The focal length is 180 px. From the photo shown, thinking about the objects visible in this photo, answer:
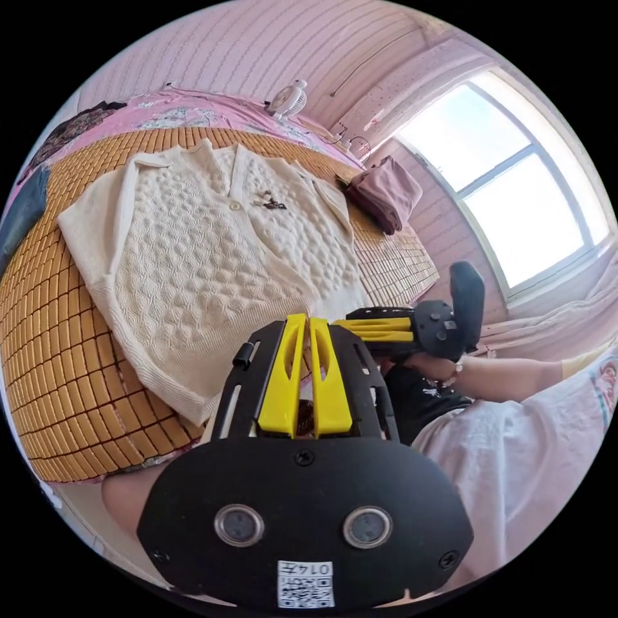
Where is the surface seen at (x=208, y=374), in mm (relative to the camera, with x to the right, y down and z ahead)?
(-119, 68, 184)

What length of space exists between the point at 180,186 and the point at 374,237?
1.832 ft

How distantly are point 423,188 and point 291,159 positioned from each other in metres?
1.316

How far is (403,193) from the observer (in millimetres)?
558

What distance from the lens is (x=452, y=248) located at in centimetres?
115.3

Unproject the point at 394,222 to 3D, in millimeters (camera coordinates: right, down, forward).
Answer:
(292, -324, 544)

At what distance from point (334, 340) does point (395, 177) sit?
2.584 feet

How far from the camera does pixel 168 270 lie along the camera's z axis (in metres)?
0.191

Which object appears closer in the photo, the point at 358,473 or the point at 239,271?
the point at 358,473

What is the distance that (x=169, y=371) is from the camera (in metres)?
0.160

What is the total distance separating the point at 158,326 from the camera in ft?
0.548

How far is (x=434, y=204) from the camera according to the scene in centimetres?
112.2

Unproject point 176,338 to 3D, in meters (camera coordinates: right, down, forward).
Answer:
(-0.156, 0.027, 0.175)

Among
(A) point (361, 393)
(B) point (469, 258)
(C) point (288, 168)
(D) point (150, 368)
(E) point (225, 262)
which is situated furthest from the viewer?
(B) point (469, 258)

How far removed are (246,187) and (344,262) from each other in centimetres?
28.2

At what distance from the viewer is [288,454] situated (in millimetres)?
46

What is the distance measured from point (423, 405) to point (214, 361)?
1.163 feet

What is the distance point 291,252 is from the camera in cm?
32.1

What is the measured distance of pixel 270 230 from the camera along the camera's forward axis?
0.309 meters

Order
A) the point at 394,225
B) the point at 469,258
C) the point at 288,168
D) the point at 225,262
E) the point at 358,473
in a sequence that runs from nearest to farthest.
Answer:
the point at 358,473 → the point at 225,262 → the point at 288,168 → the point at 394,225 → the point at 469,258

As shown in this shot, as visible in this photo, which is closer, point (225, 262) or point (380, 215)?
point (225, 262)

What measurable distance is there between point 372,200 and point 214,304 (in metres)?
0.596

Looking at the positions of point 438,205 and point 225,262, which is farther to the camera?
point 438,205
